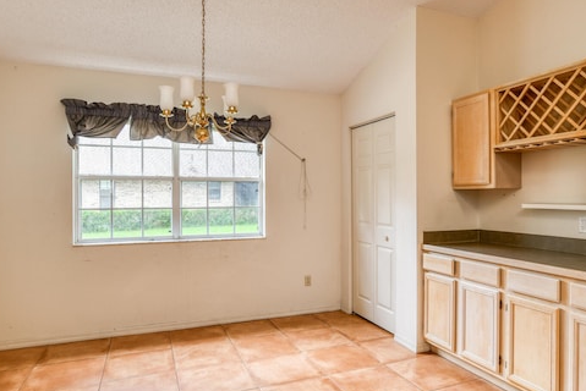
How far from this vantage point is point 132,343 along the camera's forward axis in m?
3.75

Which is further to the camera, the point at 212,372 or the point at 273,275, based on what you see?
the point at 273,275

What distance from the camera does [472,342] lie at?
9.26ft

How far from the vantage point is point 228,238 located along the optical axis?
4.27 meters

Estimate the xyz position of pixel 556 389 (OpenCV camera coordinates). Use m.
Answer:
(1.53, 1.13, 2.22)

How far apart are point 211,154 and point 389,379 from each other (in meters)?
2.75

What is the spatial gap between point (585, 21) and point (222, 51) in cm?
293

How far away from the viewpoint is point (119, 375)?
3098mm

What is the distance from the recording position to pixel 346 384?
2.83m

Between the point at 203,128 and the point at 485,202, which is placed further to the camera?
the point at 485,202

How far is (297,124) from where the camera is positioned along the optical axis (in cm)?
447

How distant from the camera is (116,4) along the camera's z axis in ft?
10.1

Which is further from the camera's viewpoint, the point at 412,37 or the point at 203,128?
the point at 412,37

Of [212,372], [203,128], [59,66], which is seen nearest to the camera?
[203,128]

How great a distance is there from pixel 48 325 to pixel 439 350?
3.49 m

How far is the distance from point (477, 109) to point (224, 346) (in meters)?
2.97

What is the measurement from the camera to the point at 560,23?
9.23ft

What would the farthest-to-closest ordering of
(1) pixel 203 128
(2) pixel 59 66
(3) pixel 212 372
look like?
(2) pixel 59 66 → (3) pixel 212 372 → (1) pixel 203 128

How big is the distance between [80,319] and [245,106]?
2608mm

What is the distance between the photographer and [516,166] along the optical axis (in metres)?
3.08

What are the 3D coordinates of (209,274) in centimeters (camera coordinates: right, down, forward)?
(-86, 82, 421)

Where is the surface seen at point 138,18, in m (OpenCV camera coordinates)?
(-1.23, -1.42, 3.26)

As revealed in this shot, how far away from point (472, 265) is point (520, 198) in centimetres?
79
